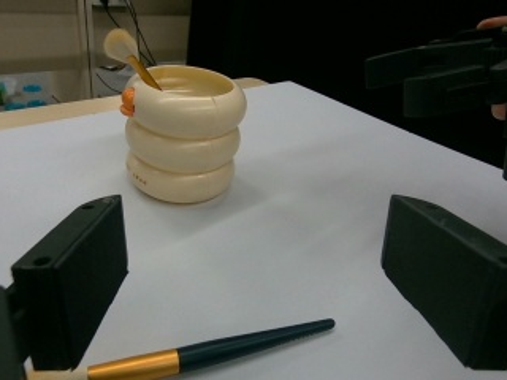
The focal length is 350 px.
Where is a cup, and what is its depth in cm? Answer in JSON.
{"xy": [184, 116], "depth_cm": 25.4}
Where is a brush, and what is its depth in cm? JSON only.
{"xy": [122, 51], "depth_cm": 26.0}
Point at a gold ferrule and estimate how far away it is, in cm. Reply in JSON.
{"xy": [157, 364], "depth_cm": 17.8}
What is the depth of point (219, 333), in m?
0.210
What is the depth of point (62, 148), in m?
0.360
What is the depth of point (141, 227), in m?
0.278
